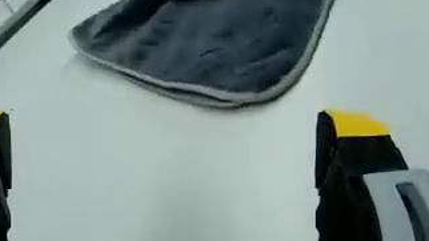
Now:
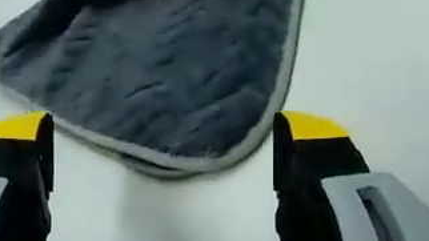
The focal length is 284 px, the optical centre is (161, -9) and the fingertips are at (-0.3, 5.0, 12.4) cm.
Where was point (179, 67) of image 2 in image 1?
[235, 38]
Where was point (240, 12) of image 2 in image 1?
[285, 2]
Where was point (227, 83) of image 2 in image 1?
[269, 47]
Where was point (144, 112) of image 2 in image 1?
[208, 66]
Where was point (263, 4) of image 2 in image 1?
out of view
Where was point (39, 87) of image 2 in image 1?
[125, 56]
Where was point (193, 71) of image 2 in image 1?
[245, 40]
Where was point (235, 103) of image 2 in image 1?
[273, 60]
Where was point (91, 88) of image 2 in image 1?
[171, 53]
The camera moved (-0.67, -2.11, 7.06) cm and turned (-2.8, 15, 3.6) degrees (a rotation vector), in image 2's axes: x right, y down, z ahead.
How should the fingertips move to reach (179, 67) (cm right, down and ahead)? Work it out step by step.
Match in image 1: (235, 38)
Lens distortion: small
Without the rotation = (235, 38) rotated by (2.8, -15, -3.6) degrees = (161, 20)
Disparity in y = 20 − 67 = -47 px
Pixels from centre = 20 − (-9) = 29 px
Depth = (focal length × move down − pixels from centre × move ahead) ÷ disparity = (284 × (-2.11) − 29 × 7.06) ÷ (-47) = (-599.24 − 204.74) ÷ (-47) = -803.98 ÷ (-47) = 17.1 cm
Right of the camera = (x − centre x) × depth ÷ focal length = (179 − 161) × 17.1 ÷ 284 = 1.1 cm
Down from the camera = (y − centre y) × depth ÷ focal length = (67 − (-9)) × 17.1 ÷ 284 = 4.6 cm
Offset = (right, down, depth) − fingertips = (1.1, 4.6, 17.1) − (-0.3, 5.0, 12.4) = (1.4, -0.4, 4.7) cm
If I closed now, would that point be between the fingertips? no
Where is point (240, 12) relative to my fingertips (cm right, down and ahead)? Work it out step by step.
Match in image 1: (285, 2)
Lens distortion: too large to triangulate
Depth ≈ 18.3 cm
Right of the camera ≈ 5.3 cm
Down from the camera ≈ 1.4 cm
Offset = (right, down, depth) − fingertips = (5.3, 1.4, 18.3) − (-0.3, 5.0, 12.4) = (5.6, -3.6, 5.9) cm
If I closed now, would that point be between the fingertips? no
